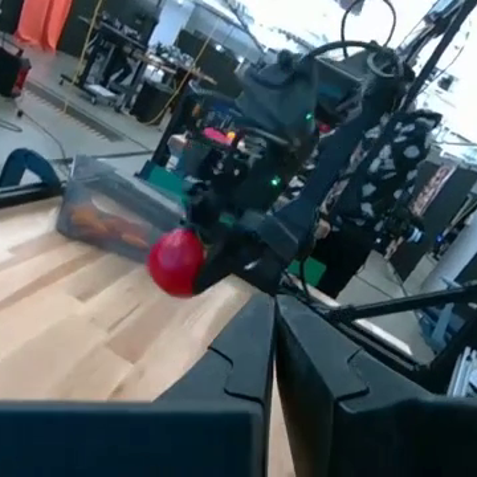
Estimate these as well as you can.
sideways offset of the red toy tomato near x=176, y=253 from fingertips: 7.1 centimeters left
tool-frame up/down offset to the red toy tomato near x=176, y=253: 10.2 centimeters down
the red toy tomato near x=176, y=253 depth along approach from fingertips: 30.2 centimeters
